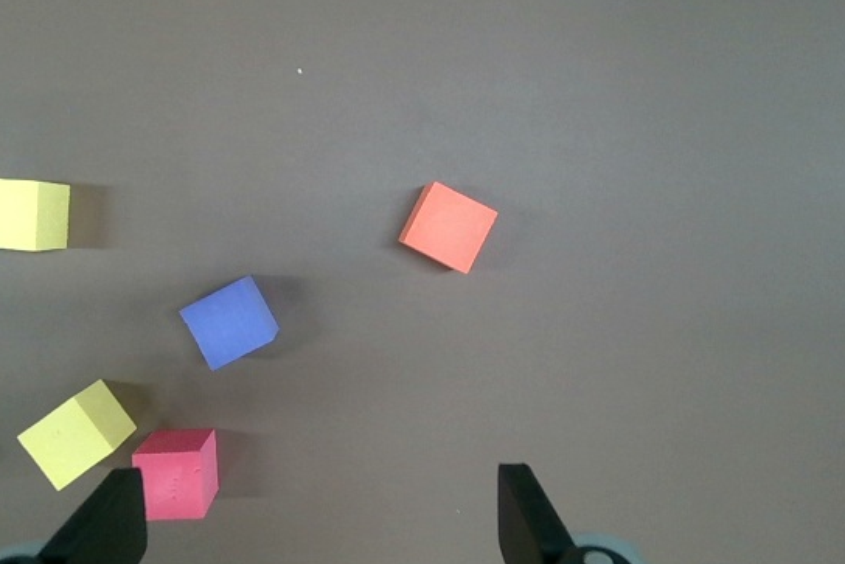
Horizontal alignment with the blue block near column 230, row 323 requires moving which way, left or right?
left
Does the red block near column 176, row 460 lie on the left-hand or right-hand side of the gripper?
left
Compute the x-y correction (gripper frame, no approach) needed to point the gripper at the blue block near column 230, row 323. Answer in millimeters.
left: 98, then down: 39
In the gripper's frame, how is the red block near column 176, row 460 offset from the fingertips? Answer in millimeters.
left: 148, then down: 160, then forward: 348
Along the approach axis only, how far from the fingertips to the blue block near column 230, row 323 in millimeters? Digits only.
354
